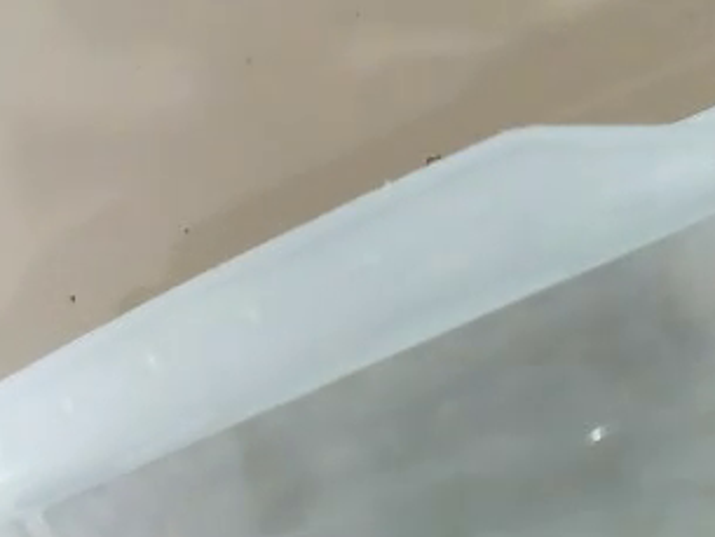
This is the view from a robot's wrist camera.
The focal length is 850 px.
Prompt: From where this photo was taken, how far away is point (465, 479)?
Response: About 0.150 m.

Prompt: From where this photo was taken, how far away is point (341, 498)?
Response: About 0.155 m.

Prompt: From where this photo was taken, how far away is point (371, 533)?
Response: About 0.156 m.

